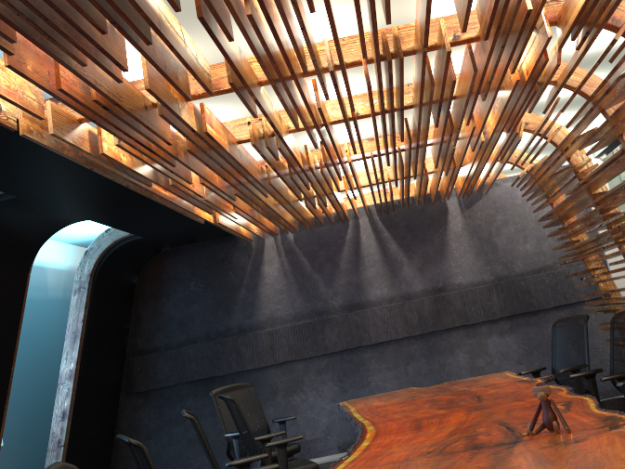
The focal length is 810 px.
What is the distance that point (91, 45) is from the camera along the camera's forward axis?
3699 millimetres

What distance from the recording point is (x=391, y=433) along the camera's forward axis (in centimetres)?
565

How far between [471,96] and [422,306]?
17.9 ft

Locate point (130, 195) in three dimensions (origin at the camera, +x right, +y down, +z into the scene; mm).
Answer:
(-1635, -359, 7467)

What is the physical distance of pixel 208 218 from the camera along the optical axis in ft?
29.4

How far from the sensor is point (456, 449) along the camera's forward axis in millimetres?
4452

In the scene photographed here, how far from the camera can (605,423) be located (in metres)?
4.25

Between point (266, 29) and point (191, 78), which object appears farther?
point (191, 78)

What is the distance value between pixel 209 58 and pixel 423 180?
175 inches

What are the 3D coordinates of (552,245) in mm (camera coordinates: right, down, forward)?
(3206, 151, 10962)

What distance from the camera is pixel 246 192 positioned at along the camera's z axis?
786cm

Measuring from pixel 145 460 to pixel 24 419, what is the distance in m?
6.92

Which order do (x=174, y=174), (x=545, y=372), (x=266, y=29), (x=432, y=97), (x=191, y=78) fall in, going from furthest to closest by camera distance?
(x=545, y=372)
(x=174, y=174)
(x=432, y=97)
(x=191, y=78)
(x=266, y=29)

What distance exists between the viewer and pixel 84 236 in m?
12.2

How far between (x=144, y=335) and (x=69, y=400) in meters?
1.81

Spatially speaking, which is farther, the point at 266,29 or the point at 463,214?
the point at 463,214

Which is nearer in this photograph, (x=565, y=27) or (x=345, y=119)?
(x=565, y=27)

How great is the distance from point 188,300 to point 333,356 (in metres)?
2.10

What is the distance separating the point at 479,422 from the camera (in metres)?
5.27

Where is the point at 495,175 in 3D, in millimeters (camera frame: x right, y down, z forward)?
(2200, -704, 9746)

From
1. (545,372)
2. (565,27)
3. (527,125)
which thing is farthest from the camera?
(545,372)

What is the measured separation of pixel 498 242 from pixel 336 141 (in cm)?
490

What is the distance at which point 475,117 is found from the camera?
23.1 feet
